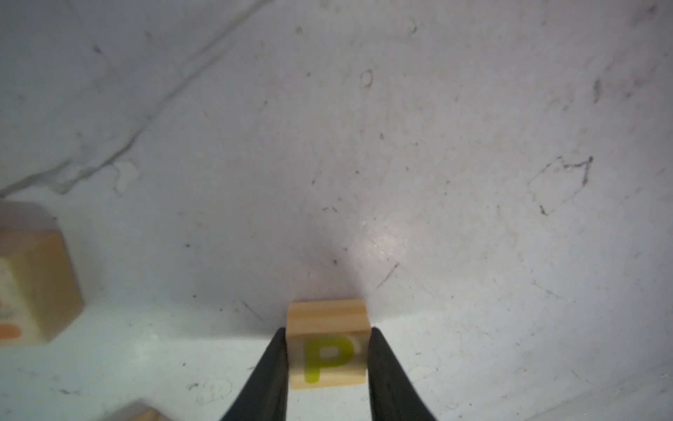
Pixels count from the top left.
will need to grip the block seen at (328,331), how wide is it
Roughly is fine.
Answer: ~3 centimetres
